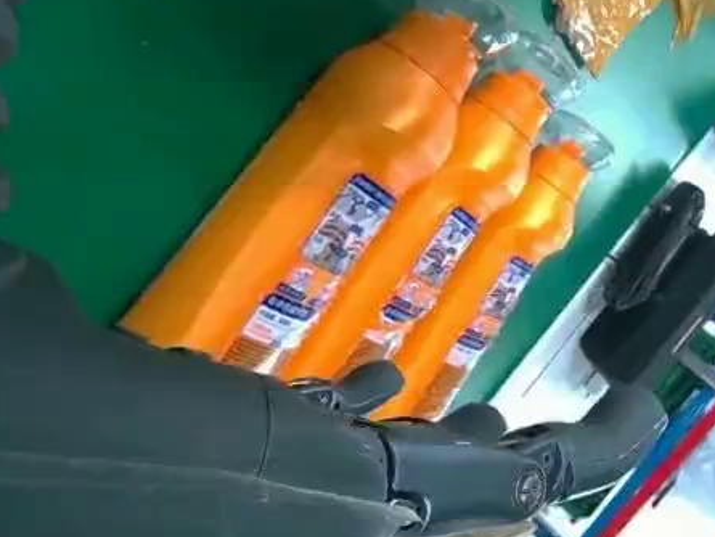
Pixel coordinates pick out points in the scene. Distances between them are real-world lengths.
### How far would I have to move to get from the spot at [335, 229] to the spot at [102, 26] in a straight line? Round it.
Estimated: 0.13 metres.

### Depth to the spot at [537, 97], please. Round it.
The camera is 0.42 metres from the spot at [537, 97].

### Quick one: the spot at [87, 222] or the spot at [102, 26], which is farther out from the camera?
The spot at [87, 222] is farther.

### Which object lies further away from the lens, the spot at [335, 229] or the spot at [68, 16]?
The spot at [335, 229] is further away.

